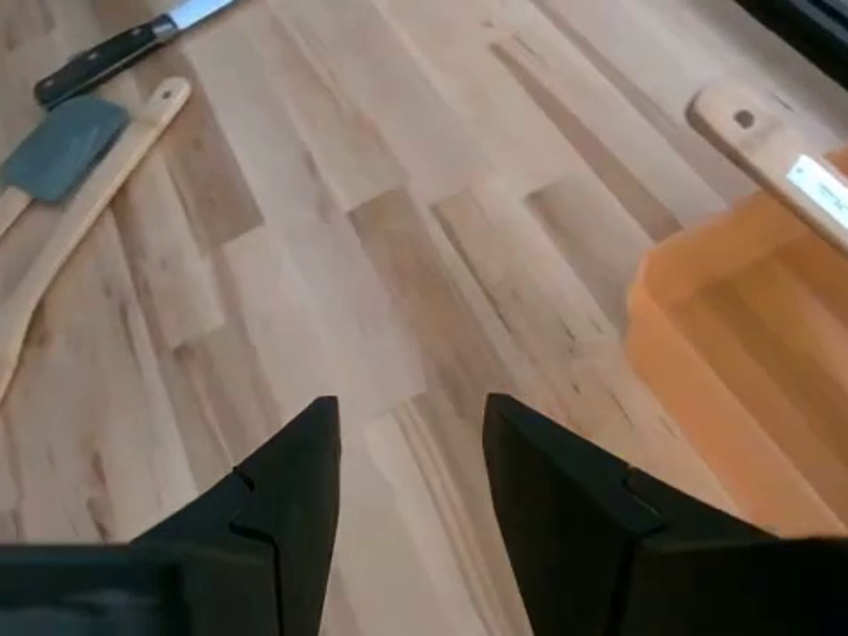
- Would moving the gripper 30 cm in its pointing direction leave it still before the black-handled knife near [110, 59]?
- Yes.
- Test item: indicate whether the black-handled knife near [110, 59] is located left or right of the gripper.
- For the black-handled knife near [110, 59], it's left.
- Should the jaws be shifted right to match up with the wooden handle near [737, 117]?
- Yes.
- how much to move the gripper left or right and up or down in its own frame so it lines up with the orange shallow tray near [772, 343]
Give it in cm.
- Shift 17.9 cm to the right and 5.0 cm down.
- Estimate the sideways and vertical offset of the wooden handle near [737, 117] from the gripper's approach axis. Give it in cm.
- The sideways and vertical offset from the gripper's axis to the wooden handle near [737, 117] is 13.2 cm to the right and 5.0 cm up.
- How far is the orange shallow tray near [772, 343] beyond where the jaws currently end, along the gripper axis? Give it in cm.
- The orange shallow tray near [772, 343]: 14.9 cm.
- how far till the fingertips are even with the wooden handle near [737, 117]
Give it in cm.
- That'd be 13.7 cm.
